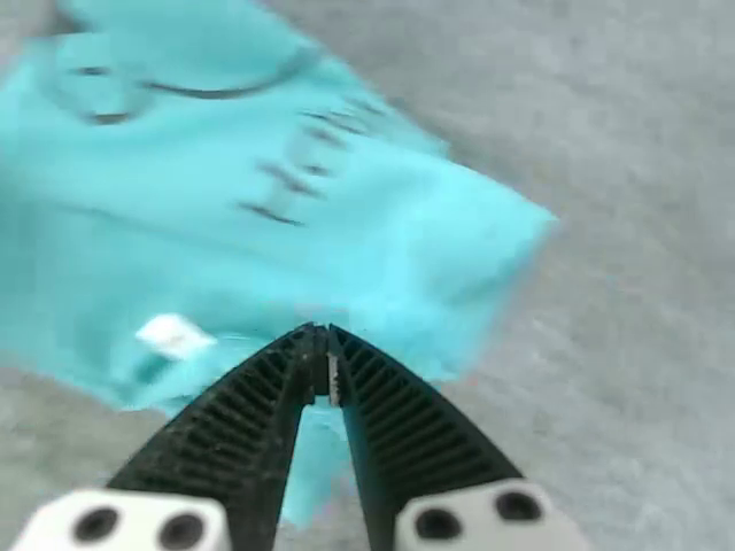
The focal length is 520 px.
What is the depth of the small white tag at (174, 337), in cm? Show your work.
Actual size ≈ 2.1 cm
Endpoints: (149, 320), (196, 352)
Apparent size = √((196 - 149)² + (352 - 320)²) = 57 px
Depth = focal length × actual size / apparent size = 520 × 2.1 / 57 = 19.2 cm
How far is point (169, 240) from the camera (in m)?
0.19
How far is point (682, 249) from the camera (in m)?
0.22
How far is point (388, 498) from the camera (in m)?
0.08
